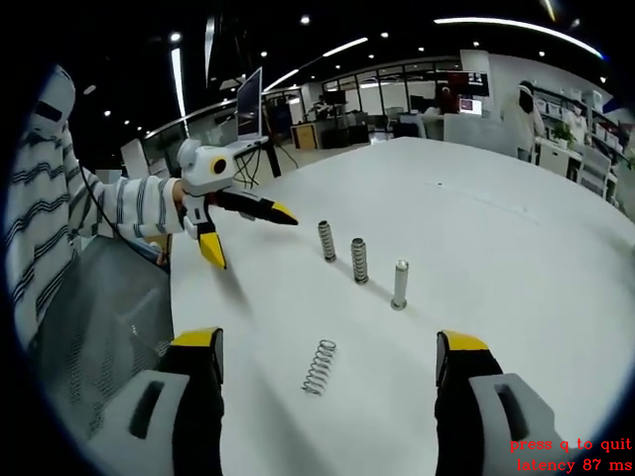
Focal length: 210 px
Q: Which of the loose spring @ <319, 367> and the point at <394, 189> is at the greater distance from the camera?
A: The point at <394, 189>
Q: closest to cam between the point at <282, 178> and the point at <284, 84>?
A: The point at <282, 178>
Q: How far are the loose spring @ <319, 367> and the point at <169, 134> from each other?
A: 6.70 metres
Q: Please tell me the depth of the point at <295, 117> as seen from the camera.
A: 5.45 metres
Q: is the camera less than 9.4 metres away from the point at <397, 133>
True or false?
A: True
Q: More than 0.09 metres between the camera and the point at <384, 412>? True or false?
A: True
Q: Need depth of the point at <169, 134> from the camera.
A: 4.12 metres
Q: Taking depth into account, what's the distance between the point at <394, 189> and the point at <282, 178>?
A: 0.40 metres
